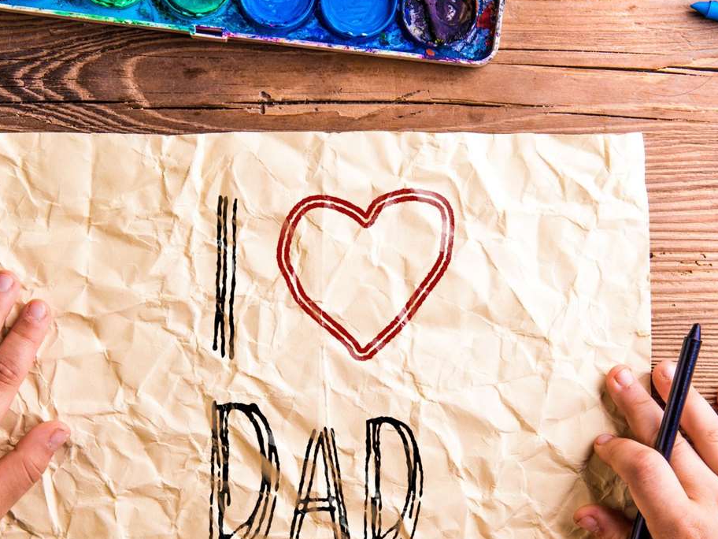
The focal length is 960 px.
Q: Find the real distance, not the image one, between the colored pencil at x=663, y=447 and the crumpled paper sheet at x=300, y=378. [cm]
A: 15.7cm
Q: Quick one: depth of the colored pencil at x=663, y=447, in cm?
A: 40.6cm
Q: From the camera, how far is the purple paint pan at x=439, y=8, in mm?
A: 428mm
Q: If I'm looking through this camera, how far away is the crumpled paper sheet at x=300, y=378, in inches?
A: 16.6in
